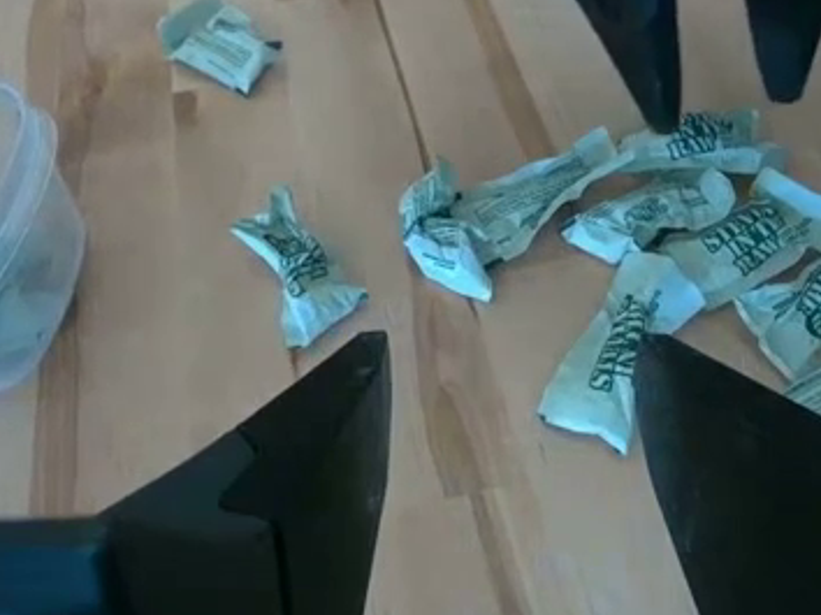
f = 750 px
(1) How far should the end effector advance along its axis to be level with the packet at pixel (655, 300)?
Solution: About 10.1 cm, forward only.
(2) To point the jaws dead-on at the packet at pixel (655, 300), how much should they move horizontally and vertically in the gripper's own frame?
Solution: Move the gripper 4.9 cm to the right and 3.6 cm down.
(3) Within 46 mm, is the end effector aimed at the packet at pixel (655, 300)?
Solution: no
